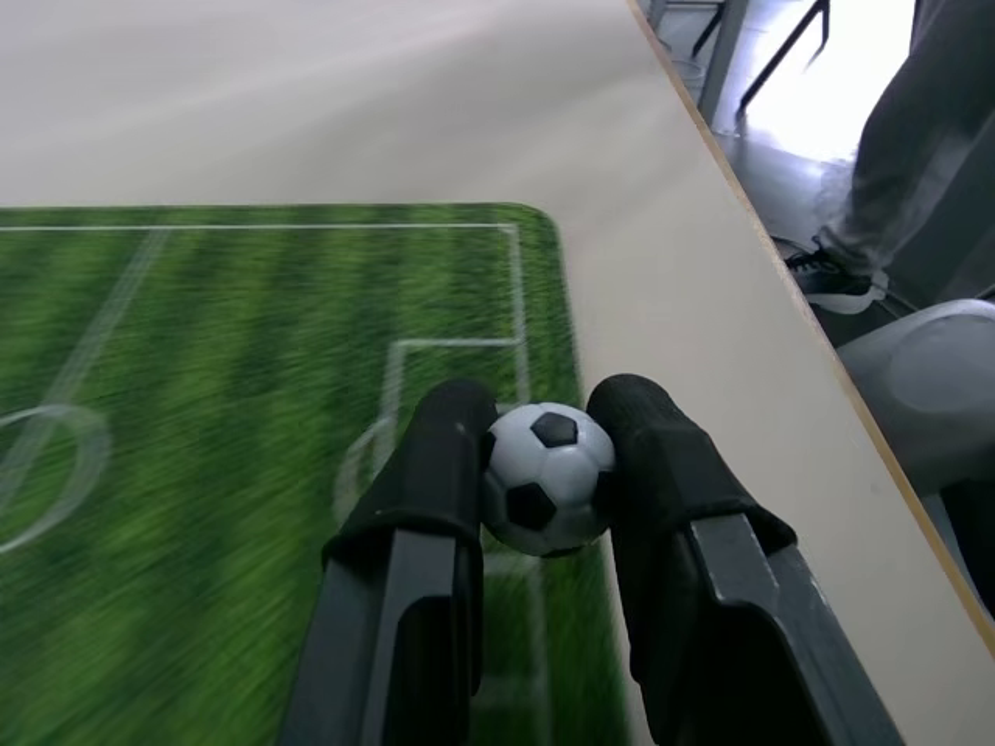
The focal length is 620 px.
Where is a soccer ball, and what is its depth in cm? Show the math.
Pixel: (544, 476)
Edges: (540, 555), (555, 403)
Size in the image = √((555 − 540)² + (555 − 403)²) = 153 px
Real size ≈ 2.1 cm
Depth = focal length × real size / size in the image = 620 × 2.1 / 153 = 8.5 cm
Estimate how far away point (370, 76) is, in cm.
28.6
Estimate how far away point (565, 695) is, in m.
0.099
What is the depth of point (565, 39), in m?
0.310
